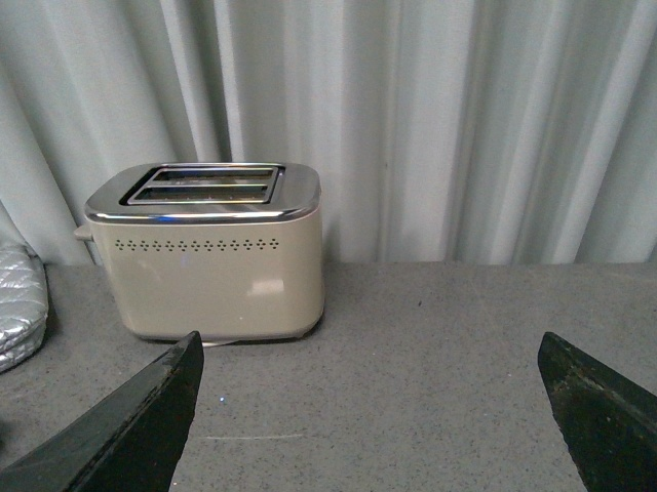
(1) For this image, is the toaster @ (210, 257) less than 200 millimeters away from the camera? Write 1 for yes and 0 for no.
Solution: 0
(2) For this image, determine the depth of the spot at pixel (358, 425). (Unit: mm) No need to be exact. Tell me briefly.
Solution: Its depth is about 401 millimeters.
(3) Need depth of the spot at pixel (36, 177) from the camera. (Unit: mm) No need to be exact. Tell me briefly.
Solution: About 583 millimeters from the camera.
(4) distance camera the spot at pixel (601, 423)
(Unit: mm) No need to be exact. Tell me briefly.
Solution: Somewhere near 79 millimeters.
